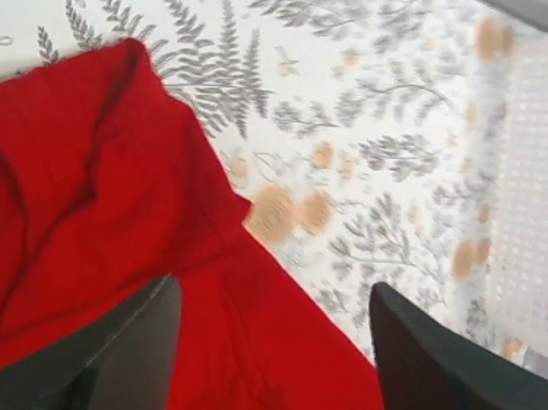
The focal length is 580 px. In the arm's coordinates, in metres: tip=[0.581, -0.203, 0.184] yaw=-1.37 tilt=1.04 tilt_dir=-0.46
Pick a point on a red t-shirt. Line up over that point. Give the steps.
Red t-shirt: at (40, 232)
Spot straight below the gripper: (38, 234)
Gap right in the picture: about 0.001 m
Gap up in the picture: about 0.001 m
Picture right, in the arm's axes = (cos(yaw), sin(yaw)) = (cos(-1.37), sin(-1.37)) = (0.199, -0.980)
Picture up, in the arm's axes = (-sin(yaw), cos(yaw)) = (0.980, 0.199)
Move = gap right * picture right + gap up * picture up = 0.001 * (0.199, -0.980) + 0.001 * (0.980, 0.199) = (0.001, -0.001) m
Goal = tip + move = (0.581, -0.203) + (0.001, -0.001) = (0.582, -0.204) m
Distance to move = sqrt(0.001^2 + (-0.001)^2) = 0.001 m
Lined up before the move (within 0.02 m)? 0.001 < 0.02, so yes
